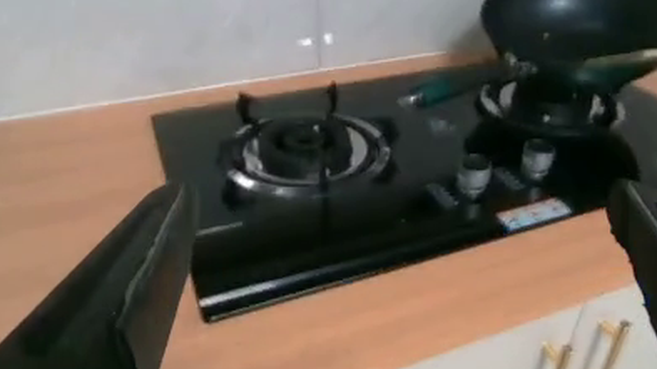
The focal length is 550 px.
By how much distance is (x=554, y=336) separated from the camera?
0.54 meters

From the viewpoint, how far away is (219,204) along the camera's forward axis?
2.006 ft

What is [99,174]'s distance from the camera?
2.236ft

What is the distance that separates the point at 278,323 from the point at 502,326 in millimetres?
205

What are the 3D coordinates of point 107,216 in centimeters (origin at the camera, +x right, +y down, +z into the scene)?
(-24.3, 3.5, 62.4)

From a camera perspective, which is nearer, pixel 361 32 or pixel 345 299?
pixel 345 299

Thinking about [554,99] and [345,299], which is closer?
[345,299]

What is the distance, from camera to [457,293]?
20.26 inches

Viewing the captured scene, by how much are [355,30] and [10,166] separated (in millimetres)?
523

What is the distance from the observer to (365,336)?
0.48 metres

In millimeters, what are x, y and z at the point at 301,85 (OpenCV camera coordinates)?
(-41, -156, 875)

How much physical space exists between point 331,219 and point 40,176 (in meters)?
0.36

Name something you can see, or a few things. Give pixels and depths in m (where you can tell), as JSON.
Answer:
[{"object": "dark pan", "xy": [594, 20]}, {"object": "black gas stove", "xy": [438, 181], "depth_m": 0.648}]

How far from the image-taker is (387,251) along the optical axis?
0.56 metres

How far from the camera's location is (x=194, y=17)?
785mm

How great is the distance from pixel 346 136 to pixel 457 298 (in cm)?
28.7

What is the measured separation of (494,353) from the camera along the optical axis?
1.676 feet
